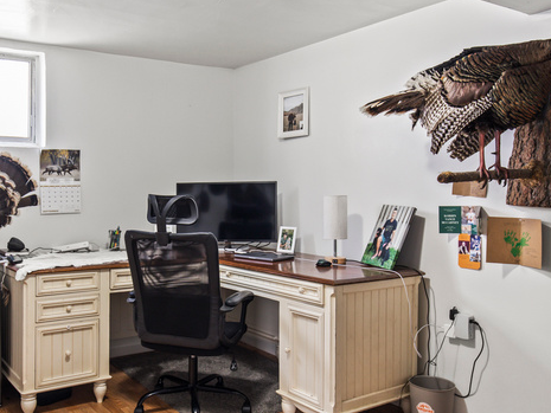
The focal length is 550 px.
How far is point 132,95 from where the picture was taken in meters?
4.24

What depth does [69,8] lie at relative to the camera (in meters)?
3.05

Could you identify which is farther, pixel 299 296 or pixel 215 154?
pixel 215 154

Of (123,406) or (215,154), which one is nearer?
(123,406)

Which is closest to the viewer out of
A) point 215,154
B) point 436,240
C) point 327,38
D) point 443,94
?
point 443,94

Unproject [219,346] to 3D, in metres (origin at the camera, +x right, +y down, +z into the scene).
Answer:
(-0.31, 0.76, 2.91)

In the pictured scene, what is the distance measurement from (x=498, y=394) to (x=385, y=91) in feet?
5.88

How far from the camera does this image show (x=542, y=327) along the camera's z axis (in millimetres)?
2744

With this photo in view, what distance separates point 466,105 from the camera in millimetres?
2597

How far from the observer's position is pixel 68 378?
309cm

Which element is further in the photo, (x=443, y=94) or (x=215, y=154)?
(x=215, y=154)

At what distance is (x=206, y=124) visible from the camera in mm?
4647

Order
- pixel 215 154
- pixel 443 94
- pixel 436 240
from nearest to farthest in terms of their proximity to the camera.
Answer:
pixel 443 94
pixel 436 240
pixel 215 154

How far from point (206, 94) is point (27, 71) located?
1.46 meters

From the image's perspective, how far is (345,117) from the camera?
12.2ft

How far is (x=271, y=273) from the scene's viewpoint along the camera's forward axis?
308 cm

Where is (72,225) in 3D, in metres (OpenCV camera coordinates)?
(-1.52, 0.14, 3.90)

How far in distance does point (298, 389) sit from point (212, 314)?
24.9 inches

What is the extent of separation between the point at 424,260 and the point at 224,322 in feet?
3.94

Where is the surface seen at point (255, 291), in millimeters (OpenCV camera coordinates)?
(-136, 514, 3265)

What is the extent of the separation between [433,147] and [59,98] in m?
2.61

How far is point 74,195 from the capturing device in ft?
12.8

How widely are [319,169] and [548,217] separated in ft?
5.08
